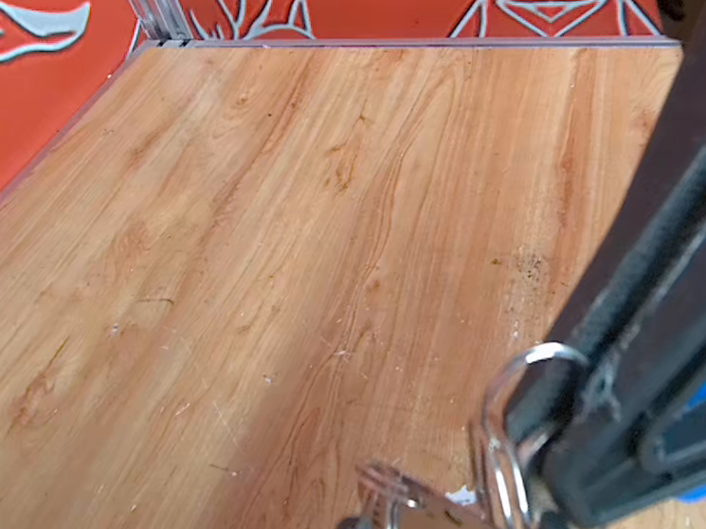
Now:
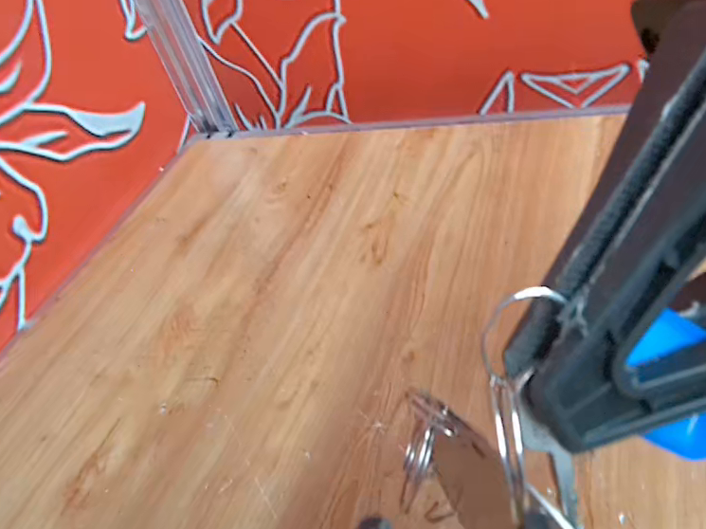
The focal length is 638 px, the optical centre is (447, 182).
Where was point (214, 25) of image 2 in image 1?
out of view
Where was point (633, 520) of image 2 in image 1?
hidden
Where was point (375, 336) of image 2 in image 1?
[339, 263]
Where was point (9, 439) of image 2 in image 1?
out of view
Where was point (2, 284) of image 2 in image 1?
out of view
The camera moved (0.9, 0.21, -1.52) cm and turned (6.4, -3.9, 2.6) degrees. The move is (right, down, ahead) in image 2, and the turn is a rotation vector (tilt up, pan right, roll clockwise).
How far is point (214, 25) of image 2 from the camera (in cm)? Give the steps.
In image 1: out of view, so can't triangulate
Depth ≈ 72.4 cm
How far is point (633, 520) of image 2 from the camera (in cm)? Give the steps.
In image 1: hidden, so can't triangulate
Depth ≈ 30.6 cm
